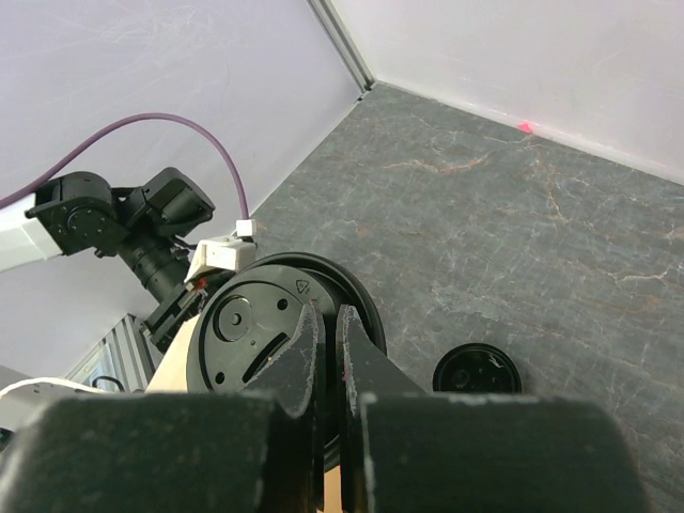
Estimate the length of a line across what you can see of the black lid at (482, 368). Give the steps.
Real span ≈ 8.3 cm
Opposite edges: (436, 368), (515, 368)
Apparent span = 515 - 436 = 79 px
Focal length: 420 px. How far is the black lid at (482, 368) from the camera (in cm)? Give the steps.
Depth = focal length * real span / apparent span = 420 * 8.3 / 79 = 44.1 cm
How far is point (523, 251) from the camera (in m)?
0.517
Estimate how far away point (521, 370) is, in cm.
45.1
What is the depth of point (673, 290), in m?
0.416
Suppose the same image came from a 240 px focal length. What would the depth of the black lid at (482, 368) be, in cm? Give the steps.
Depth = focal length * real span / apparent span = 240 * 8.3 / 79 = 25.2 cm
